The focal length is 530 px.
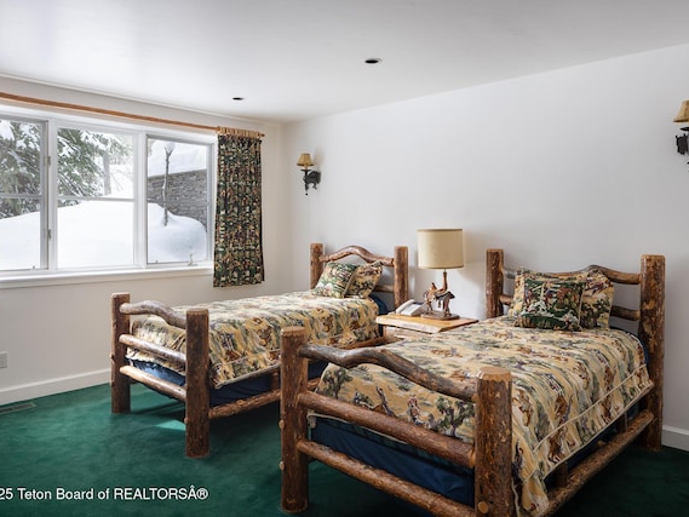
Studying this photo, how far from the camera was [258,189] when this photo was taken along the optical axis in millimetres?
5455

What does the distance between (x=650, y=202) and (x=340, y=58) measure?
2161 mm

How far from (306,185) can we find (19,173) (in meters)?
2.49

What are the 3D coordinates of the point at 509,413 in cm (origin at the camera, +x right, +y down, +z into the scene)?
(54, 51, 171)

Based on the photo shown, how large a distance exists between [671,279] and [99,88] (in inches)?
172

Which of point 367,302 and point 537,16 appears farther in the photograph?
point 367,302

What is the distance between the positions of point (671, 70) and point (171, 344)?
3.50 m

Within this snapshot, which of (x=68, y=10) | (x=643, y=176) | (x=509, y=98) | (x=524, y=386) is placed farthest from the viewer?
(x=509, y=98)

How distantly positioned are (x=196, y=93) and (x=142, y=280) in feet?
5.52

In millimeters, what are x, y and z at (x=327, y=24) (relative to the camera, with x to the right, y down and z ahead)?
(-91, -1261, 2839)

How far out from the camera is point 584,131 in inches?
138

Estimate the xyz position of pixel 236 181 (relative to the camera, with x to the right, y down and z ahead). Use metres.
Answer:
(-1.06, -0.77, 5.22)

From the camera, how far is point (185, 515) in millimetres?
2415

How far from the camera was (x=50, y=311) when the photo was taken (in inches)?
164

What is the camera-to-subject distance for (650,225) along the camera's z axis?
3.22 meters

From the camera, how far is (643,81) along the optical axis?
10.6 ft

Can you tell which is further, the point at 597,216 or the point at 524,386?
the point at 597,216

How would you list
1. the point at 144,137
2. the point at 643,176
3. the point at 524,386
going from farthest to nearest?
the point at 144,137
the point at 643,176
the point at 524,386

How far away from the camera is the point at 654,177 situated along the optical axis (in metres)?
3.20

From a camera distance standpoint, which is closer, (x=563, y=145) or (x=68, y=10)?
(x=68, y=10)

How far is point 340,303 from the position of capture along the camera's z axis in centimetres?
426

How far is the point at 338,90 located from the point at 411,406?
2.92 metres

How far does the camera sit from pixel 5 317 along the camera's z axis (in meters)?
3.96
